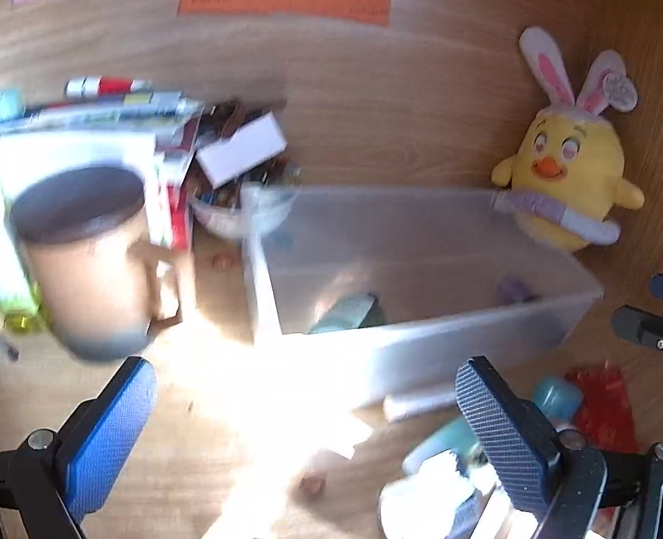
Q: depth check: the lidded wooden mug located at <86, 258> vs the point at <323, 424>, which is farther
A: the point at <323, 424>
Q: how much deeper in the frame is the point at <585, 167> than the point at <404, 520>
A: 7.7 inches
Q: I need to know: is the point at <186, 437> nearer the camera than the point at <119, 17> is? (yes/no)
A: yes
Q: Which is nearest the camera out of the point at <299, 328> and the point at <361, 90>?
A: the point at <299, 328>
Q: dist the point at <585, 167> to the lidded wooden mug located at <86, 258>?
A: 18.1 inches
